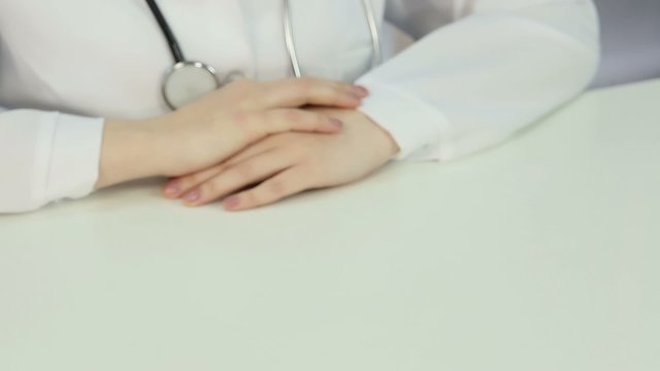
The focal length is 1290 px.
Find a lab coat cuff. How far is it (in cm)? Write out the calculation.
Location: (406, 121)
Edges: (358, 80), (449, 156)
Size in pixels = √((449 - 358)² + (156 - 80)²) = 119 px
Actual size ≈ 8.7 cm
Depth = focal length × actual size / size in pixels = 1290 × 8.7 / 119 = 94.3 cm
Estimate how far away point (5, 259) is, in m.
0.832
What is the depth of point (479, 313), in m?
0.729
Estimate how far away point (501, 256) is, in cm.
78.6
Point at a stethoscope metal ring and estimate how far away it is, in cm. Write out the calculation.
Location: (189, 82)
Edges: (163, 93), (217, 71)
Size in pixels = √((217 - 163)² + (93 - 71)²) = 58 px
Actual size ≈ 4.3 cm
Depth = focal length × actual size / size in pixels = 1290 × 4.3 / 58 = 95.6 cm
